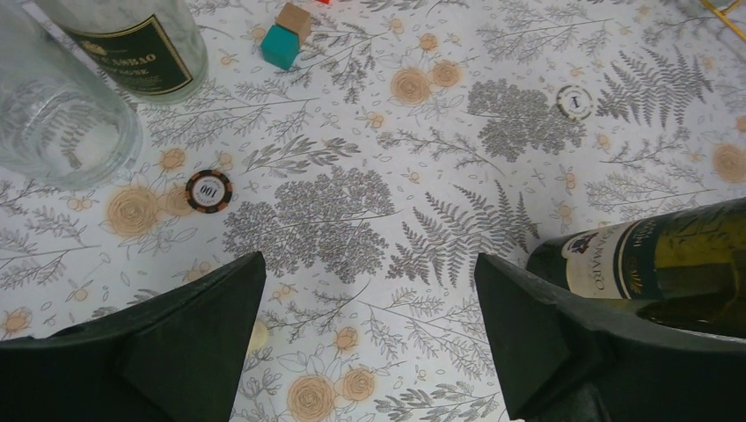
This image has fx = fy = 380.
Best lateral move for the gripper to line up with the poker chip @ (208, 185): left.
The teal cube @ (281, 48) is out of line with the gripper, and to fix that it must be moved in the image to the right.
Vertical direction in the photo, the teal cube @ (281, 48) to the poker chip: down.
